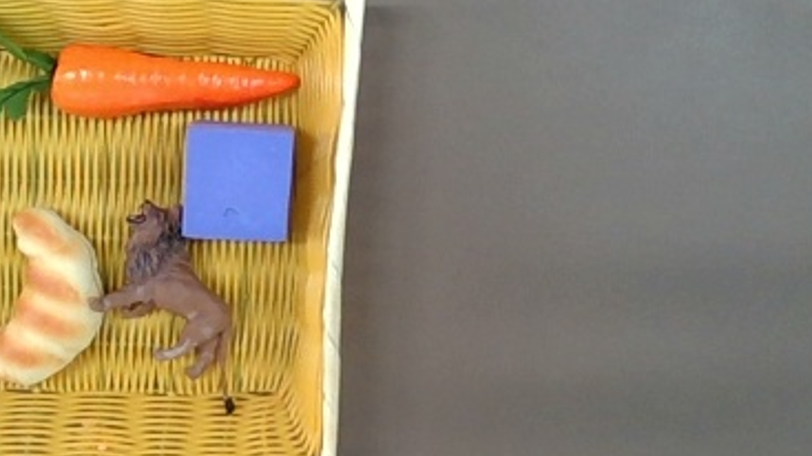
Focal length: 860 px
(1) To increase the gap between the carrot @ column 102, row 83 and the purple block @ column 235, row 162 by moving only the carrot, do I sweep it left or right in the image?
Solution: left
(2) If the column index for the purple block @ column 235, row 162 were accidentally copied from the carrot, would it be too large or too small, with columns numbered left to right?
Solution: too small
(3) Moving the croissant away from the photo's centre by pushing: which side is the pusher on, right or left?
Solution: right
(4) Of the two upright gridlines in a rule-of-thirds overlay, which one, right or left, is more distant from the croissant?
Solution: right
